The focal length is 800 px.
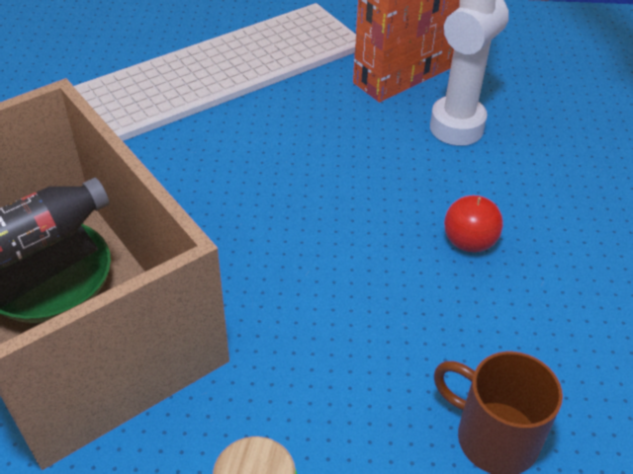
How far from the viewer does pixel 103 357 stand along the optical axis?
674 millimetres

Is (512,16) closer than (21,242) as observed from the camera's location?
No

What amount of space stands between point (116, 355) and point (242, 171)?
0.37 meters

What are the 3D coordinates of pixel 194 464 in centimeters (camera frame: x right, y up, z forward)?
(-11.1, -20.8, 72.5)

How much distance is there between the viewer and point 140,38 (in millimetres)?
1197

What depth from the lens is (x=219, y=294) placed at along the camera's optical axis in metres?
0.72

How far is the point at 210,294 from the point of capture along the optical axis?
713mm

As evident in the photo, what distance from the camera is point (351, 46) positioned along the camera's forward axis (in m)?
1.17

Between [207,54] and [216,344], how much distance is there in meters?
0.53

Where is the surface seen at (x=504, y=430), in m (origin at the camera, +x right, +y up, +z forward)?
(0.158, -0.162, 0.668)

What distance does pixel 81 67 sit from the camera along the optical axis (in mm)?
1143

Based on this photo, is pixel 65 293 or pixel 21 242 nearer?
pixel 21 242

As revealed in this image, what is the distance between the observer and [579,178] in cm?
100.1

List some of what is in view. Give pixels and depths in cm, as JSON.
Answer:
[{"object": "mug", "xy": [510, 399], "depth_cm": 76.0}, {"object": "bottle", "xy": [46, 218], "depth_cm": 72.8}, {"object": "keyboard", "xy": [217, 70], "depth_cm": 111.5}]

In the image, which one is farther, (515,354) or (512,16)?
(512,16)

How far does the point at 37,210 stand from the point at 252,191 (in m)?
0.31

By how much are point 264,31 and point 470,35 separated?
1.228ft

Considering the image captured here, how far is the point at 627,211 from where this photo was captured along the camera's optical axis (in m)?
0.96
